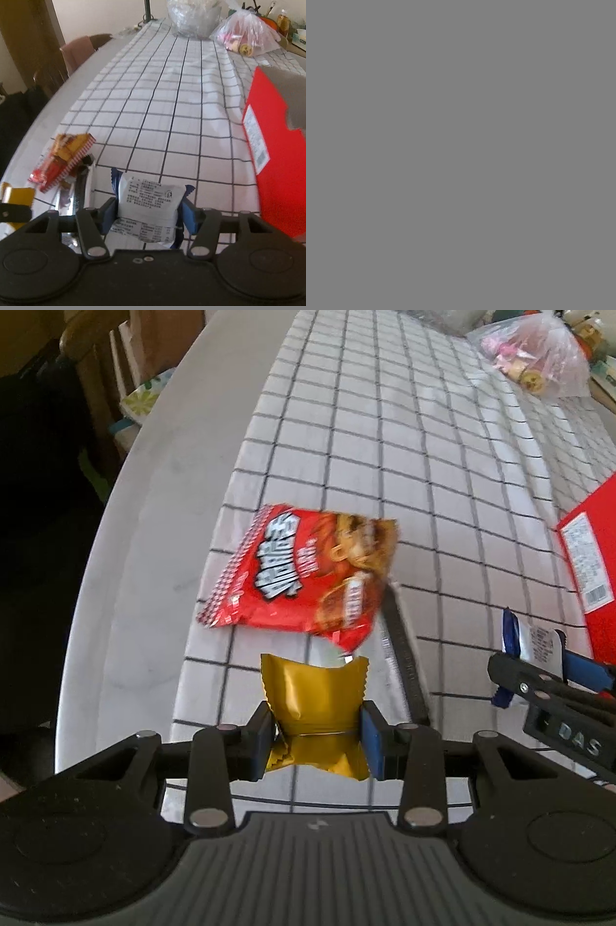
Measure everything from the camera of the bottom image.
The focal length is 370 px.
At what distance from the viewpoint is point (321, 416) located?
0.313 meters

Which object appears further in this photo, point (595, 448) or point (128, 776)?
point (595, 448)

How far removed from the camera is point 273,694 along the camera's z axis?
140mm

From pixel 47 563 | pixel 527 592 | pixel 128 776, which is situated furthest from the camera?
pixel 47 563

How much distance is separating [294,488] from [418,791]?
25.0 cm

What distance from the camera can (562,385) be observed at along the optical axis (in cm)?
42.7

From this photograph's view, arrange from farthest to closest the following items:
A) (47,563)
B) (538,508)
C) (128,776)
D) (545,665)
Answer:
(47,563) → (538,508) → (545,665) → (128,776)

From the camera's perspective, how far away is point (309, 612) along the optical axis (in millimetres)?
191

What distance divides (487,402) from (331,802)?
0.506 m

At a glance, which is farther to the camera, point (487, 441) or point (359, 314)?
point (359, 314)

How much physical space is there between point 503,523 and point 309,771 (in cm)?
28.3

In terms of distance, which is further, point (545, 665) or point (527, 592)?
point (527, 592)

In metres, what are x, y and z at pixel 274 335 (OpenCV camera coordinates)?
(-0.046, -0.365, 0.368)

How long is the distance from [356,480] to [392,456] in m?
0.056

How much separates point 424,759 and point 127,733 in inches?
6.94

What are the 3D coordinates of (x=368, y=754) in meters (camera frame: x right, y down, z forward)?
(0.020, 0.045, 0.112)

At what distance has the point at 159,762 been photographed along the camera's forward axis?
3.37 inches

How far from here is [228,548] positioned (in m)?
0.243

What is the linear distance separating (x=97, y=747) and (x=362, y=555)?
191 mm

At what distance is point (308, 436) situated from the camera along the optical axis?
29.8 centimetres

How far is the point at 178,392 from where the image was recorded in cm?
29.9

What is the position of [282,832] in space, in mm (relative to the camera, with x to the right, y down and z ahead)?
(-5, 37, 56)

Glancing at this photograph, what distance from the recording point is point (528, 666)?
165mm
